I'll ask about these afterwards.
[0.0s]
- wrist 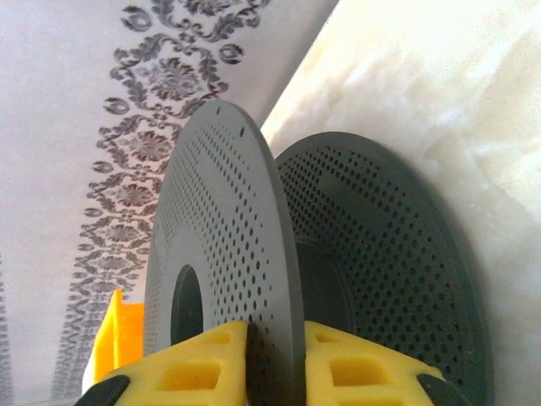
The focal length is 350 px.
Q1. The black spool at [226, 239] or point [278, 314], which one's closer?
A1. point [278, 314]

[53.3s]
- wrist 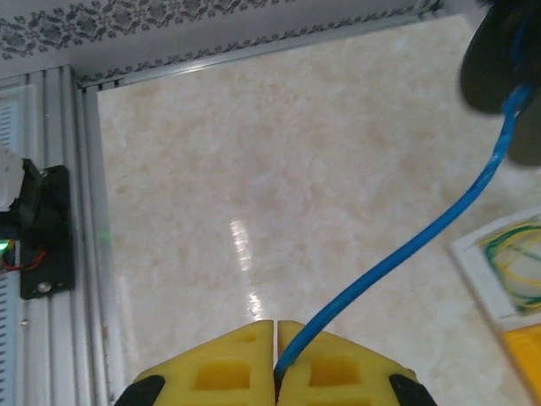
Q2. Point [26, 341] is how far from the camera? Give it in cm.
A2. approximately 43.9 cm

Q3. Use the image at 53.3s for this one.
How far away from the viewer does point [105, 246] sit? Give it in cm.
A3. approximately 49.3 cm

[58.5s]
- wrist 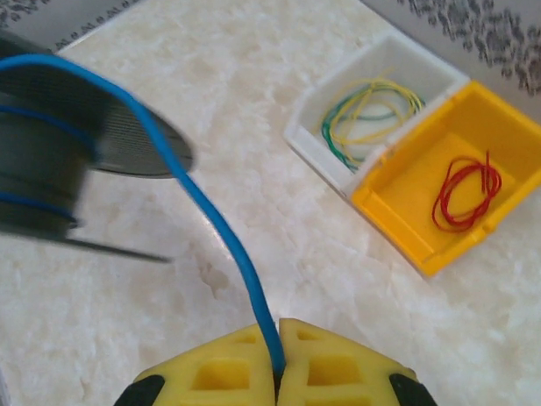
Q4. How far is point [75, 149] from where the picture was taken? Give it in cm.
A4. approximately 19.1 cm

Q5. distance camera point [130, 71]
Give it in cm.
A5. approximately 57.1 cm

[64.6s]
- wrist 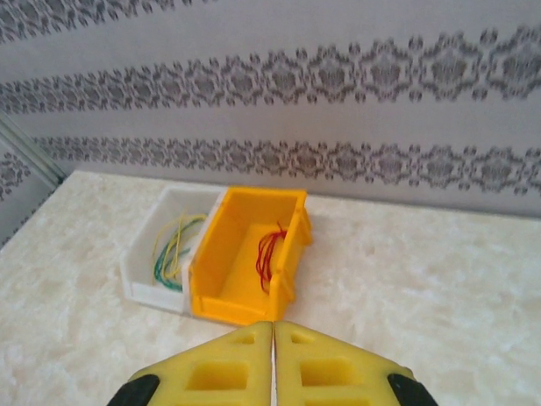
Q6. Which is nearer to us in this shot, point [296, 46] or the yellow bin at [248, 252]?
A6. point [296, 46]

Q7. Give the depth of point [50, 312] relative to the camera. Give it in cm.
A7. approximately 55.9 cm

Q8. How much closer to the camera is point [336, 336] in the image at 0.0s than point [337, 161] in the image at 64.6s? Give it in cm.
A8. 41.0 cm

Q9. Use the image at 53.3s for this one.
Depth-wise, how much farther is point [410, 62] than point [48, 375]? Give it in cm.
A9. approximately 20.2 cm

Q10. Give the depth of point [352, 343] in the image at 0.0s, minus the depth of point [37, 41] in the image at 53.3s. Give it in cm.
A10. -50.4 cm

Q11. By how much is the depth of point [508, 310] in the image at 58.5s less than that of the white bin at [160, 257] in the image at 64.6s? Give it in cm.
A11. 18.1 cm

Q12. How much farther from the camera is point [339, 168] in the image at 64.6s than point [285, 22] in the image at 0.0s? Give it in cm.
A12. 29.3 cm

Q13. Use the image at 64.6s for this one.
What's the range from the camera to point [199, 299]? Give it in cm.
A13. approximately 43.4 cm

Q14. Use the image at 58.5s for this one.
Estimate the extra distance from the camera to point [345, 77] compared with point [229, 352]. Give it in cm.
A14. approximately 35.1 cm

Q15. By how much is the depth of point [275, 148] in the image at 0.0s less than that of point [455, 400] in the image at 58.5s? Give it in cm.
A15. 9.7 cm

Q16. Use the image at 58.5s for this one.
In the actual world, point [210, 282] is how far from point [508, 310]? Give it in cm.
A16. approximately 32.8 cm

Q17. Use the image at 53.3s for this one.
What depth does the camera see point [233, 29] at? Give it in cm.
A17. approximately 66.5 cm

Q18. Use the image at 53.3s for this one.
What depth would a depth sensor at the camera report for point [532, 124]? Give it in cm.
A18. approximately 22.7 cm

